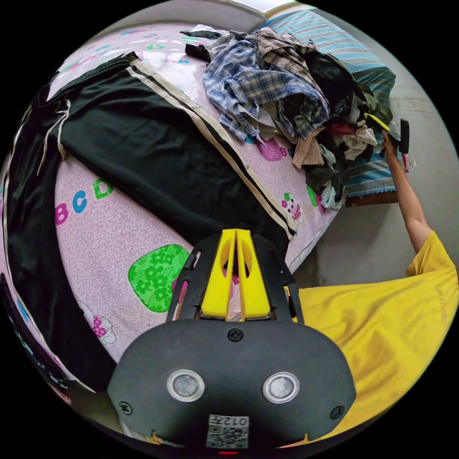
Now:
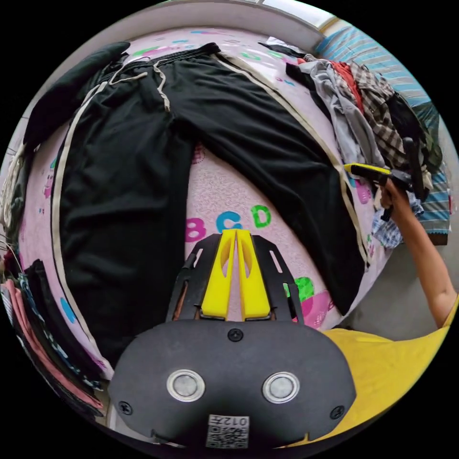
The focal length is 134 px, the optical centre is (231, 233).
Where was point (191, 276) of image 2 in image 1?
on the gripper
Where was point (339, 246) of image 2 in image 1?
[208, 205]
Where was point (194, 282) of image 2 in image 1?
on the gripper
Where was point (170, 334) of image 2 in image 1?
on the gripper
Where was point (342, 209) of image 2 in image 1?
[212, 165]
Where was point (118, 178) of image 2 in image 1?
out of view
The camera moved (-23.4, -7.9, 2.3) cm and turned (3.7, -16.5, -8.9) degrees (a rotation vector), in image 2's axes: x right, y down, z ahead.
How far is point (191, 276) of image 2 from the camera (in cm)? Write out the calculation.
Match in image 1: it moves with the camera, so can't triangulate
Depth: about 7.7 cm
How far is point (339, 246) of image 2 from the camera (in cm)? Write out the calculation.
Match in image 1: (208, 205)
Lens distortion: too large to triangulate
Depth: about 28.1 cm
